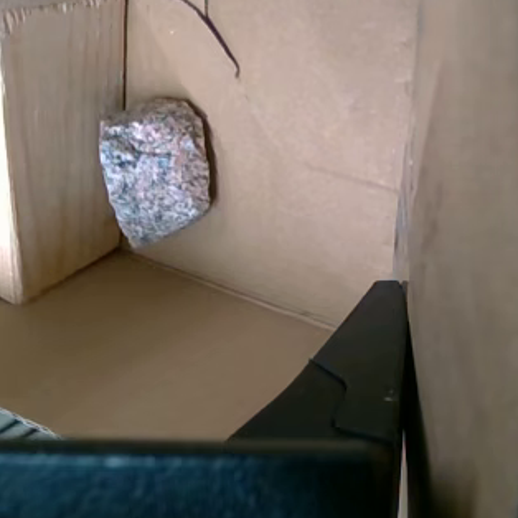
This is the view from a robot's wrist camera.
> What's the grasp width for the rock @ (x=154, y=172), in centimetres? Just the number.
4.2
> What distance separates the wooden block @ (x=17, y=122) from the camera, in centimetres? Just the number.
22.1
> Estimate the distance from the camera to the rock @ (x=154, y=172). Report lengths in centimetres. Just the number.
24.8
